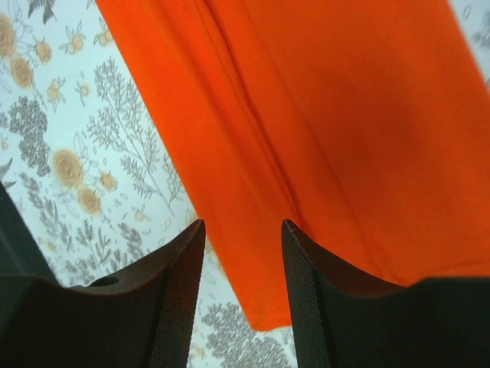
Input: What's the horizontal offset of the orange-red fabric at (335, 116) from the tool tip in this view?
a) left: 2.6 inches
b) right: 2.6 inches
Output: b
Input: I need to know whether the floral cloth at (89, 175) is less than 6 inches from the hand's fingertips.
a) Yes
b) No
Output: b
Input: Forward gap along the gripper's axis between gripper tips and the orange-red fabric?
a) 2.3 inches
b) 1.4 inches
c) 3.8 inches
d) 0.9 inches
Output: c
